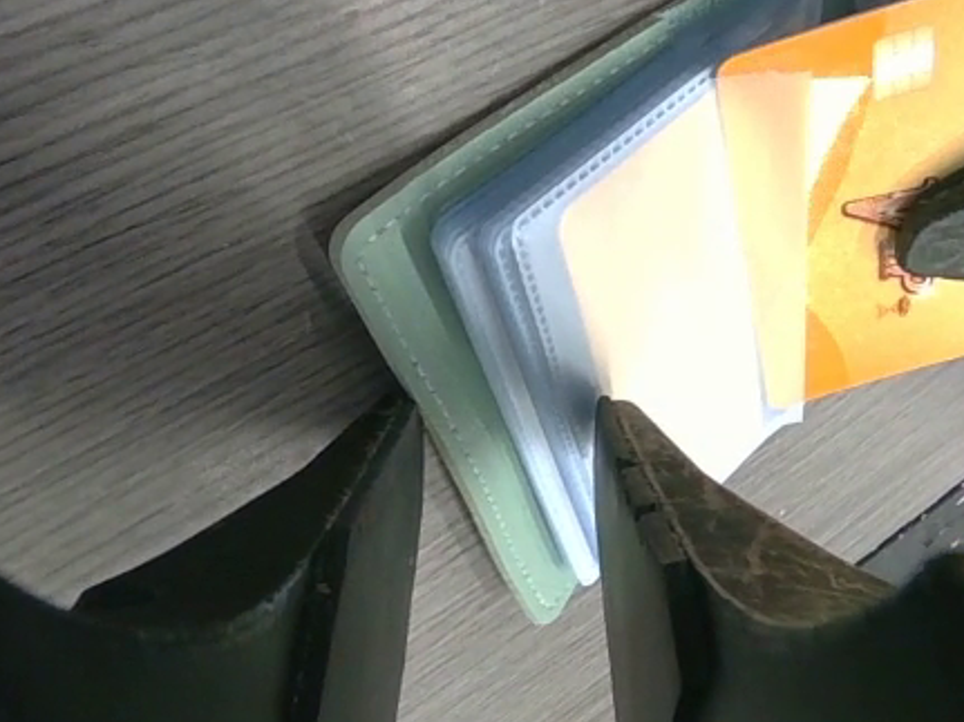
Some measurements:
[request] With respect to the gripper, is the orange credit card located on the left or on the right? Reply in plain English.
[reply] I'd say right.
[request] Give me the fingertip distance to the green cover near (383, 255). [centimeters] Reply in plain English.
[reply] 3.5 cm.
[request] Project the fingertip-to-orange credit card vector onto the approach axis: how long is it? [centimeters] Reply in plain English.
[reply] That'd be 3.4 cm.
